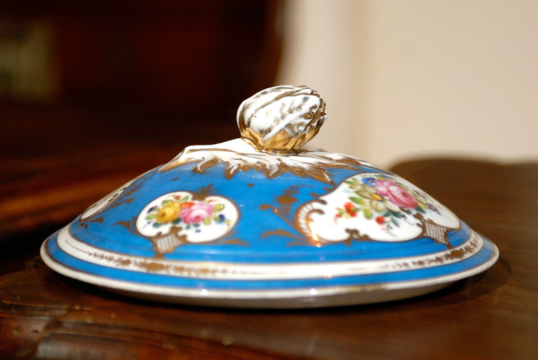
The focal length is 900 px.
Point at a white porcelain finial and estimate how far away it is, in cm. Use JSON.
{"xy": [281, 118], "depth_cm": 36.8}
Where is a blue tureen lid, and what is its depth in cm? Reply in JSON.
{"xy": [270, 224], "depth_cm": 32.8}
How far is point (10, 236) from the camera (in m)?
0.459
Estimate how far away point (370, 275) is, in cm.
31.8
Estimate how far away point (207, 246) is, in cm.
32.3
